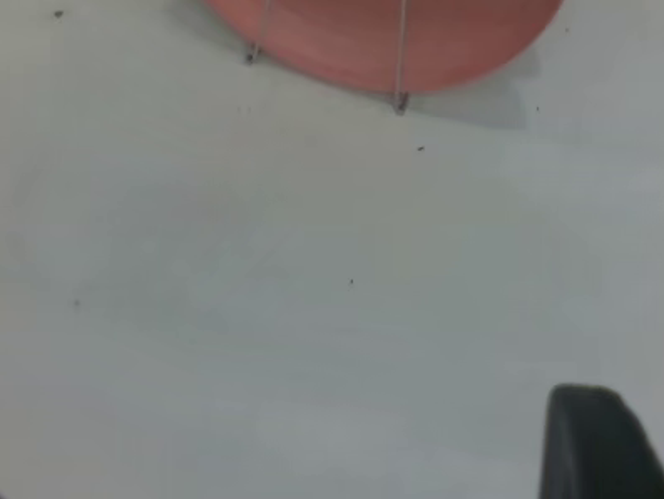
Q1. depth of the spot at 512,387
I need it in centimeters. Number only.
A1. 45.6

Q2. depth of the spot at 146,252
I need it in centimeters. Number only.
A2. 46.9

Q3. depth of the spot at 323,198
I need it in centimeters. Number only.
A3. 49.3

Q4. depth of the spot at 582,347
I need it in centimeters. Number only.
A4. 46.9

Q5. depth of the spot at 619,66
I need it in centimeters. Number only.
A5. 55.5

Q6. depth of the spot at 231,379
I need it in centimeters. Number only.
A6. 44.3

